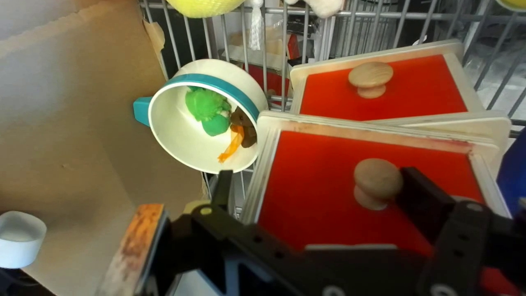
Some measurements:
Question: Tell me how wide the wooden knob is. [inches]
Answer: 0.9

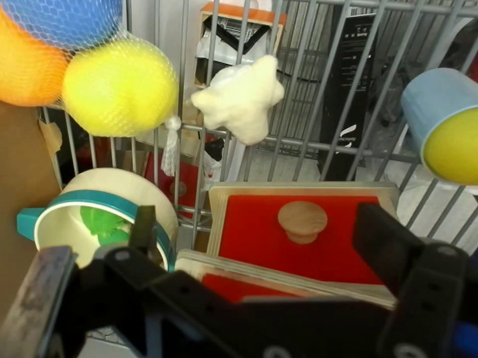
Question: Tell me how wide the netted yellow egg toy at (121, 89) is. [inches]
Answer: 3.1

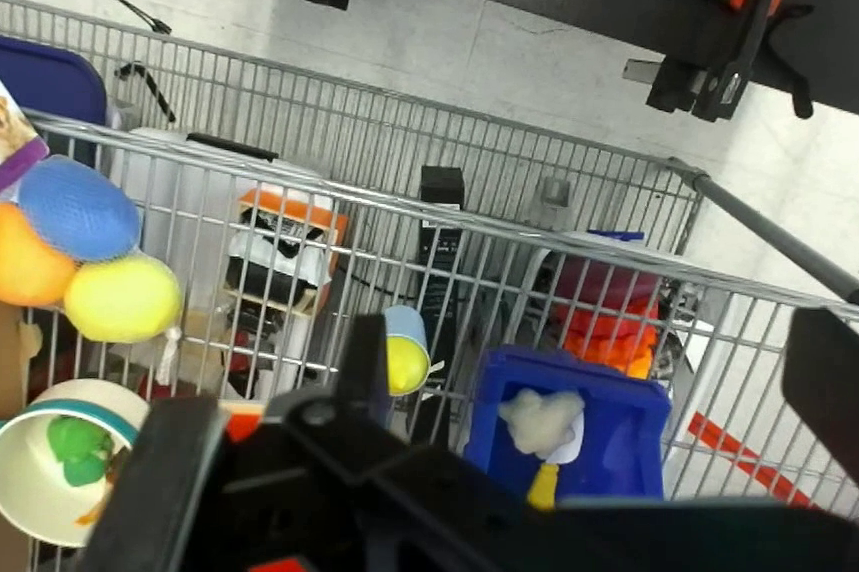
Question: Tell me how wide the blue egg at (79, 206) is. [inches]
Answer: 2.3

